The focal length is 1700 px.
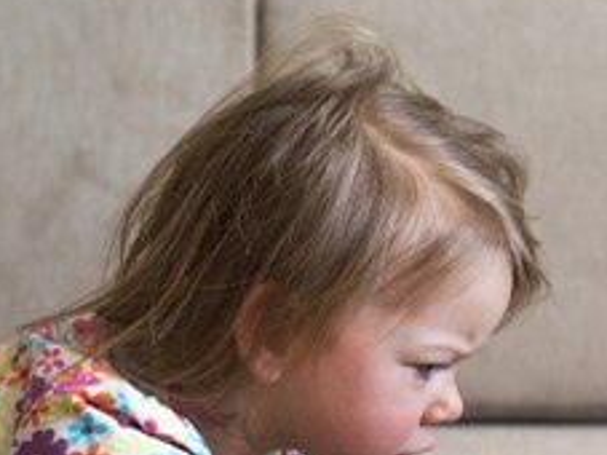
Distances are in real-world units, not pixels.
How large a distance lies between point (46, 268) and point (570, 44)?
22.7 inches

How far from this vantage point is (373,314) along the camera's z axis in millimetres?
1161

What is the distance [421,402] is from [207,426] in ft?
0.56

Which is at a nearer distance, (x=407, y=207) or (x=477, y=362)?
(x=407, y=207)

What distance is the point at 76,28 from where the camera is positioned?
175 centimetres

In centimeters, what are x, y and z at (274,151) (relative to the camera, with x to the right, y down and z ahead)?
(-2, -5, 119)

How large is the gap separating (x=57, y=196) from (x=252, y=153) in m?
0.57

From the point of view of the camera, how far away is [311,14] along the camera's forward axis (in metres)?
1.76

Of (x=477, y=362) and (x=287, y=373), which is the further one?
(x=477, y=362)

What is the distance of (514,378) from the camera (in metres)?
1.71

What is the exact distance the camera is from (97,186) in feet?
5.67

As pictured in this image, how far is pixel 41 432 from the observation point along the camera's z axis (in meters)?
1.13

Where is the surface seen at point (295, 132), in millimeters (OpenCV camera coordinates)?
(-5, -66, 1191)

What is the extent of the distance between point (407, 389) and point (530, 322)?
57 cm

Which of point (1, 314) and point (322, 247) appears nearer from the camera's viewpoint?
point (322, 247)

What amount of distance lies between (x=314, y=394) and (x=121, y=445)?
145 mm

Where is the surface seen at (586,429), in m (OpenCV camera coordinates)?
(0.29, 0.20, 1.70)

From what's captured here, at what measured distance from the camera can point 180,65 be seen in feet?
5.72

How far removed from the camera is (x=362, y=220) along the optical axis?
3.80 feet

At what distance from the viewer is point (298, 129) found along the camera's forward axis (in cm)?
119

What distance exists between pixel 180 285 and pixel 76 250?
21.6 inches
